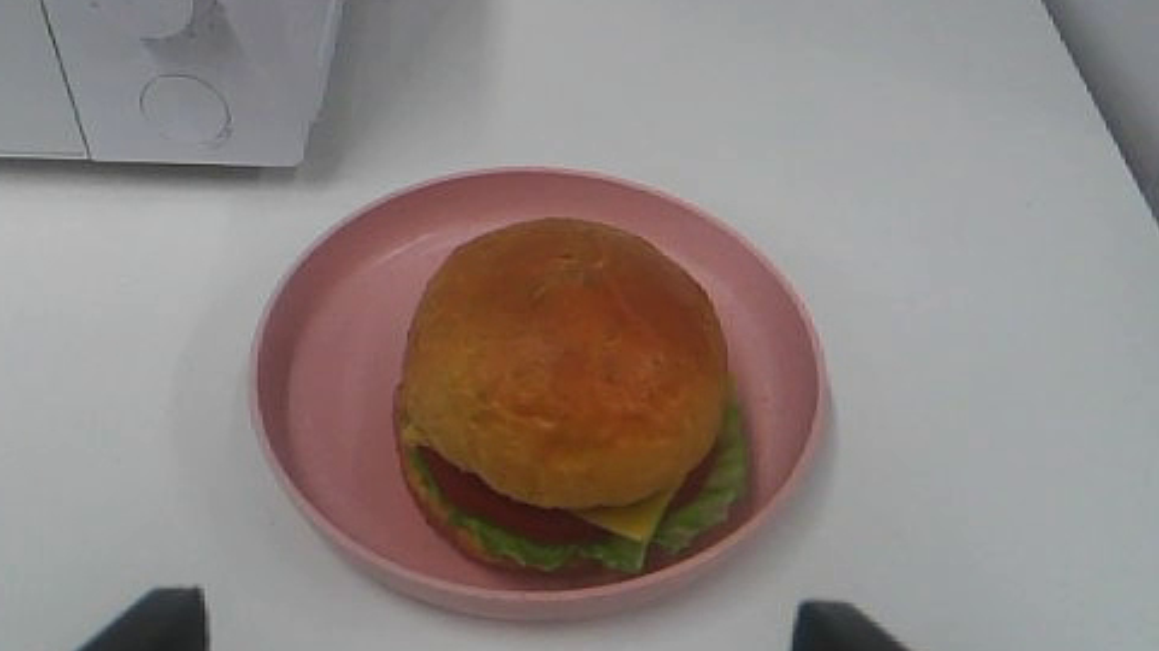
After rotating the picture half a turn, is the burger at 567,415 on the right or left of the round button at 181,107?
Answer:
left
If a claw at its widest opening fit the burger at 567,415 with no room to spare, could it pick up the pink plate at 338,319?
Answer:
no
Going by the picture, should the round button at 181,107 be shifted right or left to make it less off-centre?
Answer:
right
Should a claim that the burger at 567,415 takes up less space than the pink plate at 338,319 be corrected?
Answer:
no
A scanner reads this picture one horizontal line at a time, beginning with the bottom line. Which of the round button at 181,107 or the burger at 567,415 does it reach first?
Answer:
the burger
